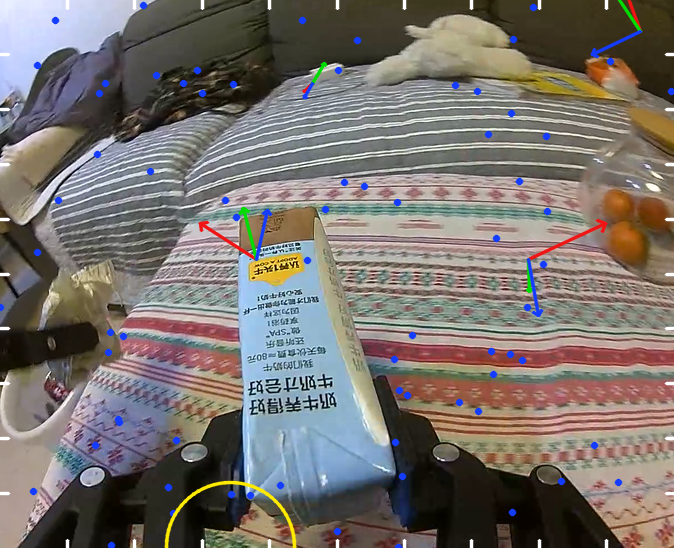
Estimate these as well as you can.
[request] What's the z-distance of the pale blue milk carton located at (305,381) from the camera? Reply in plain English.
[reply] The scene depth at the pale blue milk carton located at (305,381) is 8.8 centimetres.
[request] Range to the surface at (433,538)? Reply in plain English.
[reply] The surface at (433,538) is at a depth of 13.4 centimetres.
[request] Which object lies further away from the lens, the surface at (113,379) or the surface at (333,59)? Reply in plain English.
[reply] Checking the surface at (113,379) against the surface at (333,59), the farther from the camera turns out to be the surface at (333,59).
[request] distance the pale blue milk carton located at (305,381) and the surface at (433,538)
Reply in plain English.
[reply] The distance of the pale blue milk carton located at (305,381) from the surface at (433,538) is about 12.9 centimetres.
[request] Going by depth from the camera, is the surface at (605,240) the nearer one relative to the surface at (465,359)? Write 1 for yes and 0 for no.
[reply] 0
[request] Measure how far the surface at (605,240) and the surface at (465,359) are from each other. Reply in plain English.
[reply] The real-world distance between the surface at (605,240) and the surface at (465,359) is approximately 18.8 centimetres.
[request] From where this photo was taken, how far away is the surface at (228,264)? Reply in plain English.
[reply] Looking through the camera, the surface at (228,264) is about 32.9 centimetres away.
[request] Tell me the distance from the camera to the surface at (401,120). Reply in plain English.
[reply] The camera's distance to the surface at (401,120) comes out to 39.2 centimetres.
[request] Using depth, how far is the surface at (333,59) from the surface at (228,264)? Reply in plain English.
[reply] The straight-line distance between the surface at (333,59) and the surface at (228,264) is 67.1 centimetres.
